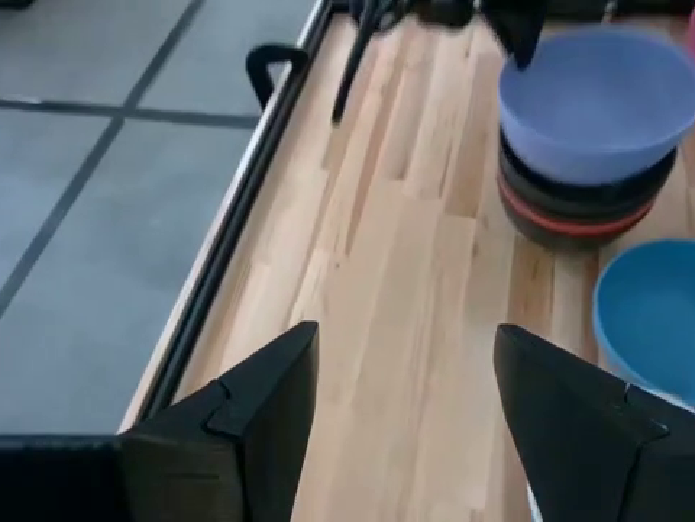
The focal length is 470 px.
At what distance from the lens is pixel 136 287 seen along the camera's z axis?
5.428ft

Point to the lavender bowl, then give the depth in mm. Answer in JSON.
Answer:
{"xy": [601, 99], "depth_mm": 387}

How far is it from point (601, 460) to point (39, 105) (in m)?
2.835

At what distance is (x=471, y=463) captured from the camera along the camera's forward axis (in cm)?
40.8

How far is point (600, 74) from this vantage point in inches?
15.16

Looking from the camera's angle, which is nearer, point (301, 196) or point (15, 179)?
point (301, 196)

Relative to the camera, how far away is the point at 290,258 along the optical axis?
0.555 m

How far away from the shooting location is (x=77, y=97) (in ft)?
7.582

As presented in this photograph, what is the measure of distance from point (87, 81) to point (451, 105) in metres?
2.330

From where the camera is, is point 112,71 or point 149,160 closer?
point 149,160

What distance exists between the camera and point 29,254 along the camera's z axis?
182.8cm

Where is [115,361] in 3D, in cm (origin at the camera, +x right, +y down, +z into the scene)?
(-73.4, 31.9, 151.7)

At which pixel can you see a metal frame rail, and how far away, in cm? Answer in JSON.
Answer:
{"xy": [230, 218], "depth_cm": 58.7}

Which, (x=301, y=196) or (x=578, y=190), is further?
(x=301, y=196)

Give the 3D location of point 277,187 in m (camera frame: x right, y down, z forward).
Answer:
(-0.090, -0.095, 0.615)

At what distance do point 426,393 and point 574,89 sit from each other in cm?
30.4

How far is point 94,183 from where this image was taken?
1.971 m

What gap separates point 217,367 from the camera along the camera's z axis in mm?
502

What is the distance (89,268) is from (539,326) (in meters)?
1.703
